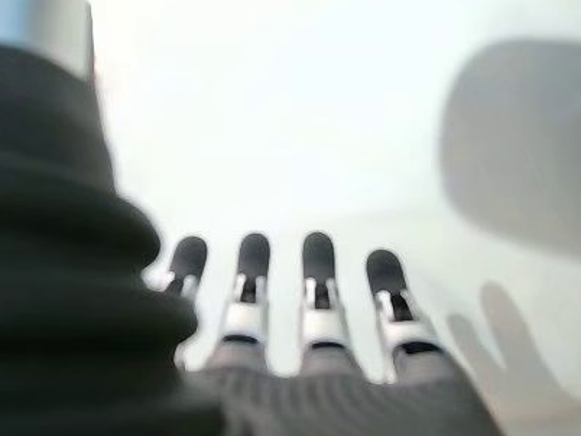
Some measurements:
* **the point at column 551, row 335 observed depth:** 306 mm
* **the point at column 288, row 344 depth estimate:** 368 mm
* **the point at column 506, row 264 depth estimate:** 310 mm
